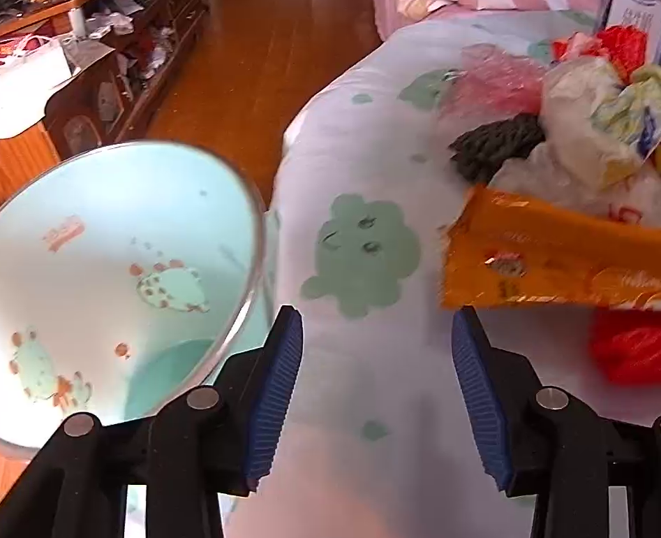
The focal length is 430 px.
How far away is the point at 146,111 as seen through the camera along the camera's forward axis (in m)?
1.341

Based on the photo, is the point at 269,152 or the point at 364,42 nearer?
the point at 269,152

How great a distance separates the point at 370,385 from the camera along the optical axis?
14.8 centimetres

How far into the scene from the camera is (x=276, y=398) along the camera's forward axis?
9.2cm

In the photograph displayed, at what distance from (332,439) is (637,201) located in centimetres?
15.9

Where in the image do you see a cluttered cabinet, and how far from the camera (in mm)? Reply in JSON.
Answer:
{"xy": [83, 46], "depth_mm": 896}

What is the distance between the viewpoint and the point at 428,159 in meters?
0.222

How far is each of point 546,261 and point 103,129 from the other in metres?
1.264

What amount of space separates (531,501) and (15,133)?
1.106 metres

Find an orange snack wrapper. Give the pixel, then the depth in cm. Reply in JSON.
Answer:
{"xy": [578, 259], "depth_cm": 13.1}

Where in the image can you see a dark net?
(498, 144)

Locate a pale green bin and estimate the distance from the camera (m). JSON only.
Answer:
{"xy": [97, 256], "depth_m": 0.325}

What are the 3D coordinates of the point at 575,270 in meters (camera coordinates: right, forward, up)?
(0.082, 0.129, -0.002)

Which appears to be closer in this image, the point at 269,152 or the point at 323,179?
the point at 323,179

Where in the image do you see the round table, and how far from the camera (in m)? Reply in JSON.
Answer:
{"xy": [376, 486], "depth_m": 0.127}

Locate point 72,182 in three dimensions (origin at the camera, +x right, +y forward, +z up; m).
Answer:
(-0.194, 0.276, 0.057)

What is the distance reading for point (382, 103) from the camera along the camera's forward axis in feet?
0.842

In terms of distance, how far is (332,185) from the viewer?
215 mm

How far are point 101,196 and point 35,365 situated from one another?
144 mm

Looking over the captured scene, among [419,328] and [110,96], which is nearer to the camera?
[419,328]

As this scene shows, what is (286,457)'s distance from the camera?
0.139 m

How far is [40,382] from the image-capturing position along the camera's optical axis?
274 mm
